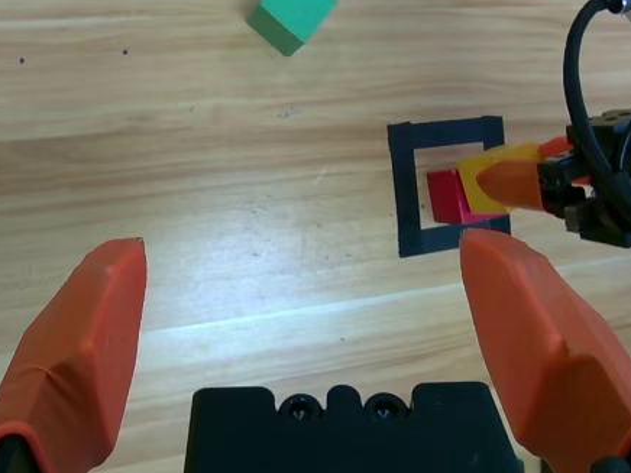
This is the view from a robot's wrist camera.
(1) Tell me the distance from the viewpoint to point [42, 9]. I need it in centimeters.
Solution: 35.7
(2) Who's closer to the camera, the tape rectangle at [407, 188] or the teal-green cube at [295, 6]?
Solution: teal-green cube
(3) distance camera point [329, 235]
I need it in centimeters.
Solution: 42.9
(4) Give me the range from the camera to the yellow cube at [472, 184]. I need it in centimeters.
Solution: 40.5
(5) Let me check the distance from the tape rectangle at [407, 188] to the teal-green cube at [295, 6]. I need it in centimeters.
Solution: 16.1
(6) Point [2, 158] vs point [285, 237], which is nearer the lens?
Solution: point [2, 158]
